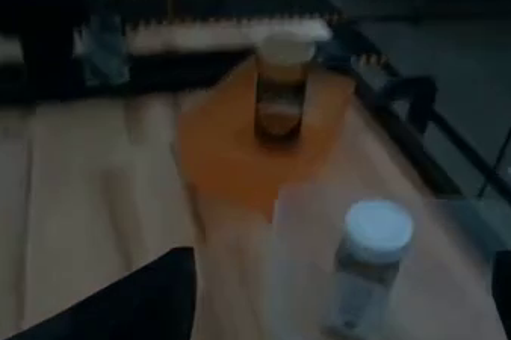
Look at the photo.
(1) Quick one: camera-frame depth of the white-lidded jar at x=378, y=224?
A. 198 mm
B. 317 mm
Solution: B.
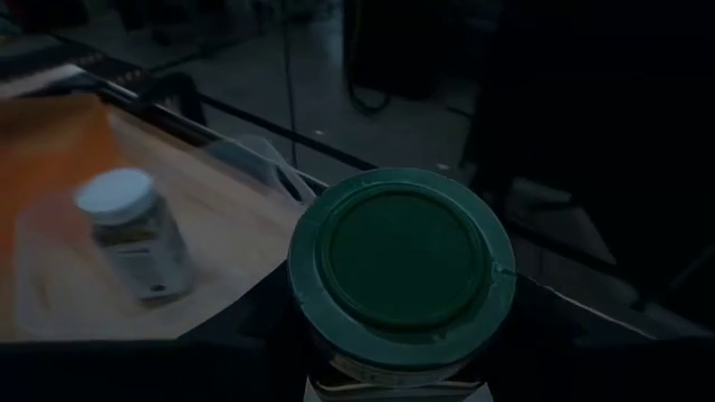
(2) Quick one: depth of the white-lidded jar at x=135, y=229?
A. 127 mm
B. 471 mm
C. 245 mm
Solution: C.
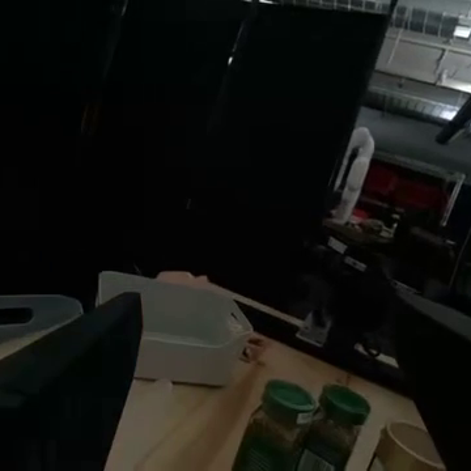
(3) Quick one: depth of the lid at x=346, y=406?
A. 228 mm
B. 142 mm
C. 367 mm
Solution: C.
